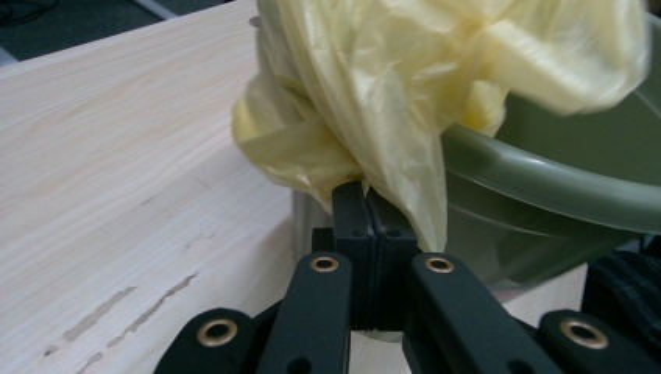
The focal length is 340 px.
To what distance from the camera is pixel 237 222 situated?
0.288m

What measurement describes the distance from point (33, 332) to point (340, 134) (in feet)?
0.808

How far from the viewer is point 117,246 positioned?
0.257 metres

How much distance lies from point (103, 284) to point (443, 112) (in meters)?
0.255

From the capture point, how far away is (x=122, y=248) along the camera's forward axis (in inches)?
10.08

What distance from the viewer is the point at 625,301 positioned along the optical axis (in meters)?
0.394

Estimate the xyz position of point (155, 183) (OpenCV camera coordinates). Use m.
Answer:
(-0.156, -0.004, 0.300)

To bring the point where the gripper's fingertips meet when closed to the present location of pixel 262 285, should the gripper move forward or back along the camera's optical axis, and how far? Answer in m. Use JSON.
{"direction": "forward", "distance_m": 0.143}

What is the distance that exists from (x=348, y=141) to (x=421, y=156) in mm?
20

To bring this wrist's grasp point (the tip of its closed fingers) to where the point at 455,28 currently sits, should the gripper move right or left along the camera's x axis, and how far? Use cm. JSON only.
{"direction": "right", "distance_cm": 2.5}

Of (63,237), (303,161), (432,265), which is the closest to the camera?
(432,265)

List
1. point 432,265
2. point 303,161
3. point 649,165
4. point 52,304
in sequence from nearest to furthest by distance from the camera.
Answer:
point 432,265 < point 303,161 < point 649,165 < point 52,304

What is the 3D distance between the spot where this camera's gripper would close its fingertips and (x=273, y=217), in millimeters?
194

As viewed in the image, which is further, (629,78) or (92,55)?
(92,55)

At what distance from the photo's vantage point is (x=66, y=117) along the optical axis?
0.335m

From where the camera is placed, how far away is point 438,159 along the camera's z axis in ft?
0.306

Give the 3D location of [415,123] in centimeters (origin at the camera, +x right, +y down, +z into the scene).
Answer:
(2.3, -1.7, 9.2)

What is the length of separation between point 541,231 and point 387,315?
81 millimetres

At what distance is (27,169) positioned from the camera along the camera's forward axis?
289mm

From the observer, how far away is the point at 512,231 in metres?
0.136

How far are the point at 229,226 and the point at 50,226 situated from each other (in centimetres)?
13.4

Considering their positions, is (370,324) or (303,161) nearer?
(370,324)

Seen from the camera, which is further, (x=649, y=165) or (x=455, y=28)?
(x=649, y=165)

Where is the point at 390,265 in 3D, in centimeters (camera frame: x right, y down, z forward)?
(1.4, 1.9, 8.0)

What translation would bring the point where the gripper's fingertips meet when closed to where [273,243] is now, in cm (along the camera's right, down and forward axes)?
(-5.7, 3.9, 16.7)

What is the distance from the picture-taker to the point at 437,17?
9.4cm

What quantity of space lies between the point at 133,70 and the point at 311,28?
15.65 inches
